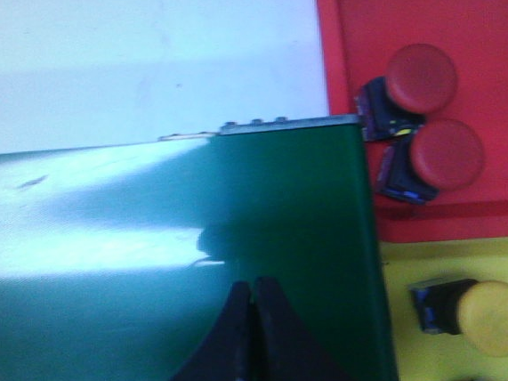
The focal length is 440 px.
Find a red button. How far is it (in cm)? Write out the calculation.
Location: (421, 80)
Edges: (386, 78), (456, 78)
Span in pixels = 456 - 386 = 70 px
True span ≈ 3.7 cm
Distance from the camera = focal length * true span / span in pixels = 440 * 3.7 / 70 = 23.3 cm
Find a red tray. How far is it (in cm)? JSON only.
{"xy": [487, 29], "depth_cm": 32.0}
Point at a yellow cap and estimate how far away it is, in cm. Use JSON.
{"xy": [495, 312], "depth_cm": 22.3}
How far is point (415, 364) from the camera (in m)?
0.293
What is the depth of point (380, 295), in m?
0.230
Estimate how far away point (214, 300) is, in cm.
22.5
